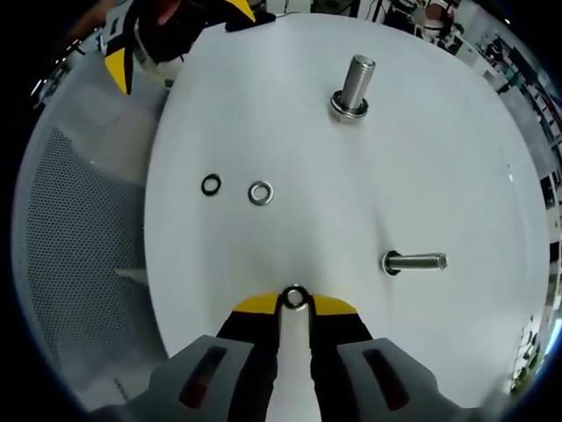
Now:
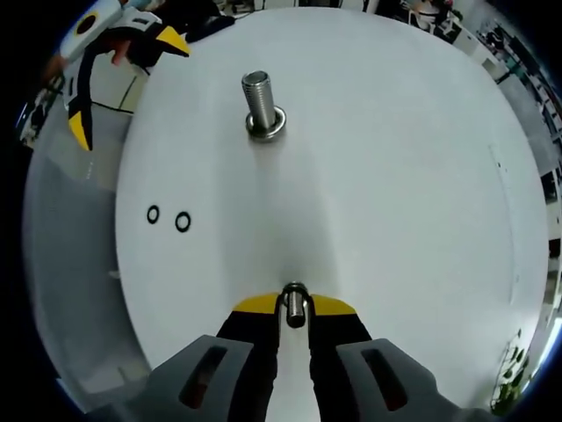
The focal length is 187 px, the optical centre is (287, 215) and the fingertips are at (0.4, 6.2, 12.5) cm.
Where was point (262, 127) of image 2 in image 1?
[348, 108]
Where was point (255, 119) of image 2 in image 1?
[345, 98]
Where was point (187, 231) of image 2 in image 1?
[264, 204]
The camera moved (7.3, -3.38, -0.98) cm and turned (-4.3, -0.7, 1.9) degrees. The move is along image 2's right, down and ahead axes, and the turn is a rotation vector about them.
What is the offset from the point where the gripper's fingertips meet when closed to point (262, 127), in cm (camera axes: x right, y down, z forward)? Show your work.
Same point in image 1: (348, 108)
Lens distortion: too large to triangulate
Depth ≈ 14.3 cm
Right of the camera ≈ -2.2 cm
Down from the camera ≈ -7.3 cm
Offset = (right, down, depth) - fingertips = (-2.2, -7.3, 14.3) - (0.4, 6.2, 12.5) = (-2.6, -13.5, 1.8) cm
Between the fingers? no
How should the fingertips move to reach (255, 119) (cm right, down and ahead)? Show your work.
Same point in image 1: (345, 98)
Lens distortion: too large to triangulate
Depth ≈ 13.5 cm
Right of the camera ≈ -2.7 cm
Down from the camera ≈ -7.8 cm
Offset = (right, down, depth) - fingertips = (-2.7, -7.8, 13.5) - (0.4, 6.2, 12.5) = (-3.1, -14.0, 1.0) cm
Between the fingers? no
